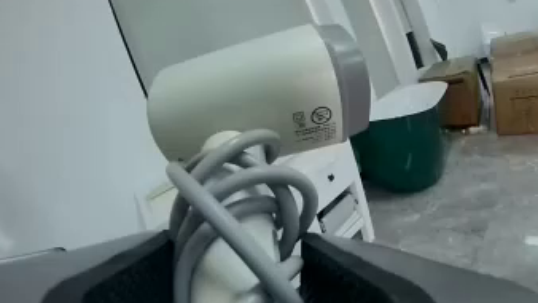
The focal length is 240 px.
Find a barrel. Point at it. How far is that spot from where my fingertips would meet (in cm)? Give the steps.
Where the fingertips would meet: pixel (227, 233), depth ≈ 10.7 cm
Barrel: pixel (258, 102), depth ≈ 10.9 cm
Ahead = object depth − fingertip depth = 10.9 − 10.7 = 0.2 cm
Right of the fingertips ≈ 1.4 cm
Down from the fingertips ≈ -6.1 cm
Straight-line distance = √(ahead² + right² + down²) = √(0.2² + 1.4² + (-6.1)²) = 6.3 cm
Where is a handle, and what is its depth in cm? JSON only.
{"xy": [230, 278], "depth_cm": 7.0}
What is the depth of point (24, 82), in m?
0.933
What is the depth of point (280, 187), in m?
0.090
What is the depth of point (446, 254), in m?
0.883
